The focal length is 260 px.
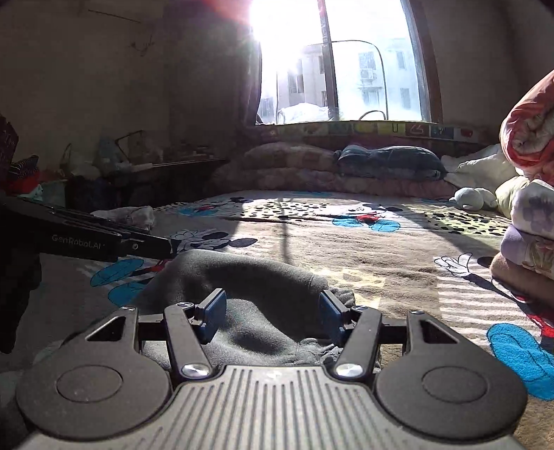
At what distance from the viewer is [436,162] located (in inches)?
42.28

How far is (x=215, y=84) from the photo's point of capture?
1.919 meters

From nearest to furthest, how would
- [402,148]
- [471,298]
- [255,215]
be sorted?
[471,298], [255,215], [402,148]

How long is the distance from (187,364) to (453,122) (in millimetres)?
1864

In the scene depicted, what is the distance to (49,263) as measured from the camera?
426 millimetres

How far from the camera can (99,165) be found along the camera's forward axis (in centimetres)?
145.8

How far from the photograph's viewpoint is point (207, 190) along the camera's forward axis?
5.391 feet

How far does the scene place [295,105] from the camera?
181.5 cm

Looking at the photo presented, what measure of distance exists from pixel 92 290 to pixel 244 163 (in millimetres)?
1379

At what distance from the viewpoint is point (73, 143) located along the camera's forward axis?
1.339 metres

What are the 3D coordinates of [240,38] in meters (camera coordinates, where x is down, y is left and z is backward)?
(-1.493, 0.284, -1.688)

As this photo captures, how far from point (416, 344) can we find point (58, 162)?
1.875 m

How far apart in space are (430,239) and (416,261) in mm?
143

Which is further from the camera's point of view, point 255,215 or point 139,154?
point 139,154

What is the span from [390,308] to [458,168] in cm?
110.9

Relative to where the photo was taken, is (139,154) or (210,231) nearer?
(210,231)

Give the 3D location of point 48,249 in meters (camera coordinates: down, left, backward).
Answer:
(0.013, 0.133, -0.109)

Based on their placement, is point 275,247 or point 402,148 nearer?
point 275,247

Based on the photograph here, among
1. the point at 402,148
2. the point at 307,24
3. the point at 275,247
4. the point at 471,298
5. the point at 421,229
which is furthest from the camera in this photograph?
the point at 307,24

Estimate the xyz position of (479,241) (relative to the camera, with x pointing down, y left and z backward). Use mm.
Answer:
(33, -460, -462)

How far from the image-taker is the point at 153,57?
183.0 centimetres

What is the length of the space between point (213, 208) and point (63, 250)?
86.4 cm

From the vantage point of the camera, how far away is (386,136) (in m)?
1.507
